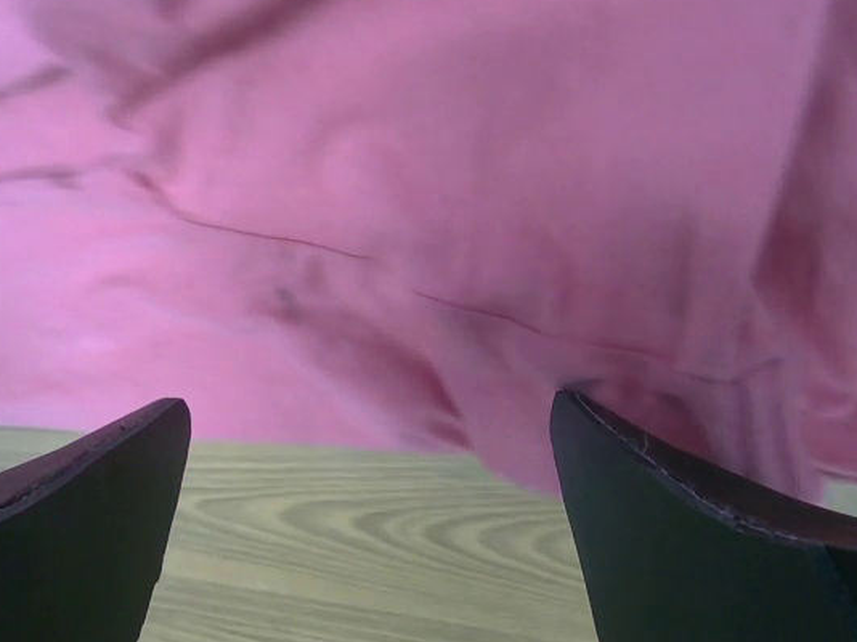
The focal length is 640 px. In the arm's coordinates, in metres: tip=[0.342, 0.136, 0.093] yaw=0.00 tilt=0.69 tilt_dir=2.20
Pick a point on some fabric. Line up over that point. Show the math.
Fabric: at (374, 193)
Where the gripper would land: (445, 341)
Error right in the image ≈ -0.024 m
Error up in the image ≈ 0.043 m
Image right, in the arm's axes = (cos(yaw), sin(yaw)) = (cos(0.00), sin(0.00)) = (1.000, 0.000)
Image up, in the arm's axes = (-sin(yaw), cos(yaw)) = (0.000, 1.000)
Move = error right × image right + error up × image up = -0.024 × (1.000, 0.000) + 0.043 × (0.000, 1.000) = (-0.024, 0.043) m
New position = tip + move = (0.342, 0.136) + (-0.024, 0.043) = (0.318, 0.179) m
Distance to move = √((-0.024)² + 0.043²) = 0.049 m
Lined up before the move (within 0.02 m)? 0.049 ≥ 0.02, so no
